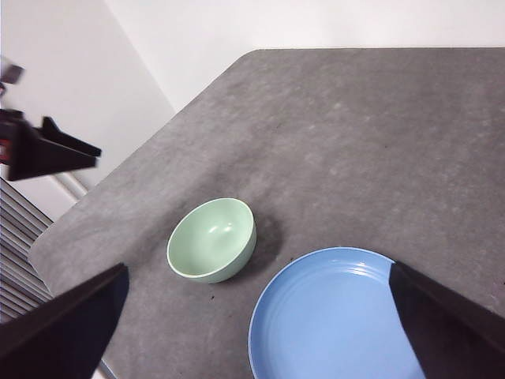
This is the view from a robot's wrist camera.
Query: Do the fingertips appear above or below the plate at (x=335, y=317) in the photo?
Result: above
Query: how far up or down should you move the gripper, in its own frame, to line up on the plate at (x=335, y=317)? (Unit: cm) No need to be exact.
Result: 21 centimeters down
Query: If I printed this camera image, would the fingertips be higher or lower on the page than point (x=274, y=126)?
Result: lower
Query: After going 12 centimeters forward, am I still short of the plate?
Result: yep
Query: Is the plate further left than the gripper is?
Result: nope
